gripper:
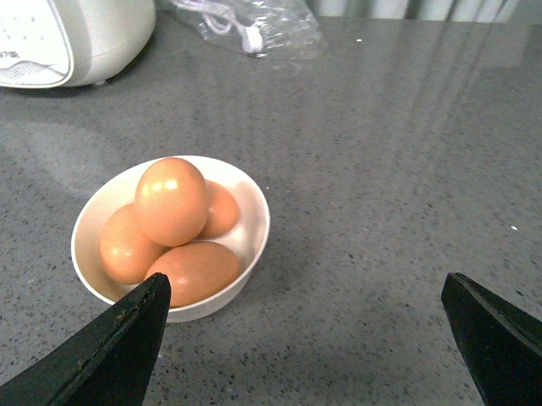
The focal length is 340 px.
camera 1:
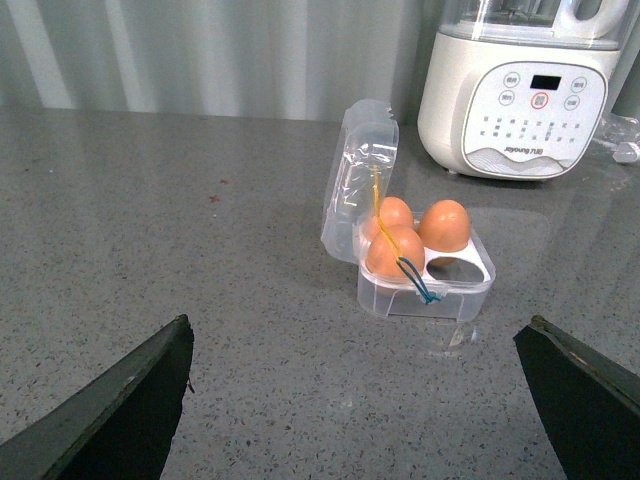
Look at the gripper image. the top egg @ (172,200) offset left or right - 6 centimetres to the left
